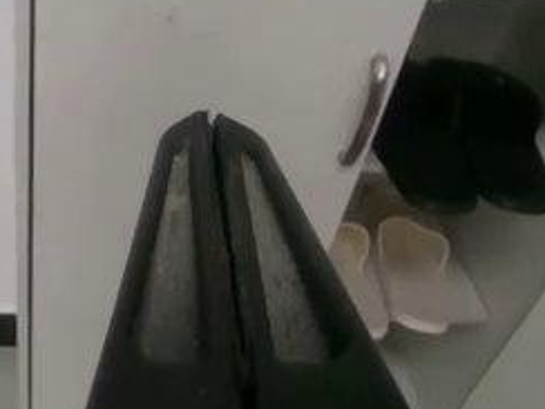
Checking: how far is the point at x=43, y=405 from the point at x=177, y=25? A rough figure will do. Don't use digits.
Twenty-seven centimetres

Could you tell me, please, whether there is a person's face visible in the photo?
No, there is no face visible in the photo.

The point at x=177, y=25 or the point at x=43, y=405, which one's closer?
The point at x=177, y=25

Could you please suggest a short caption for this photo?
Gripper facing an open shoe cabinet

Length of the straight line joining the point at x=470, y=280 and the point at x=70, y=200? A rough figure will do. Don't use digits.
Thirty-three centimetres

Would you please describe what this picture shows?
A dark two-fingered gripper is in front of a white cabinet with a metal handle, and its open door reveals black footwear above a pair of pale slippers.

